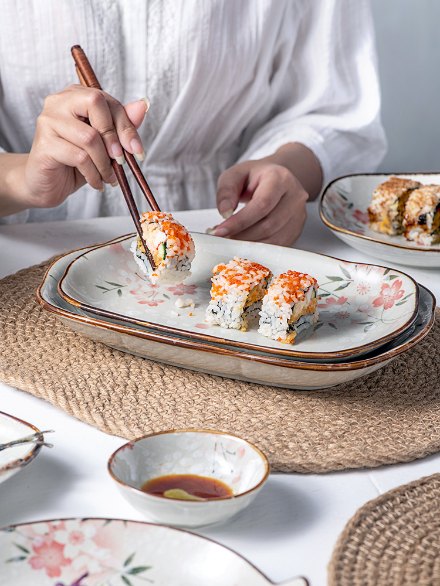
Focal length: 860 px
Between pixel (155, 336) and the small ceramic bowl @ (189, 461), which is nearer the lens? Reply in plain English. Looking at the small ceramic bowl @ (189, 461) and pixel (155, 336), what sits nearer the lens is the small ceramic bowl @ (189, 461).
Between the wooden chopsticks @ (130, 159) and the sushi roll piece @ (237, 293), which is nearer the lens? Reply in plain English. Looking at the sushi roll piece @ (237, 293) and the wooden chopsticks @ (130, 159), what sits nearer the lens is the sushi roll piece.
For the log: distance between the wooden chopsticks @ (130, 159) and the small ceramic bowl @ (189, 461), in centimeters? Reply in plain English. The wooden chopsticks @ (130, 159) and the small ceramic bowl @ (189, 461) sit about 28.8 centimeters from each other.
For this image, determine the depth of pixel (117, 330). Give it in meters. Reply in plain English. Pixel (117, 330) sits 0.538 meters from the camera.
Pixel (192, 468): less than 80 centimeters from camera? Yes.
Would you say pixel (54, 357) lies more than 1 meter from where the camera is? No.
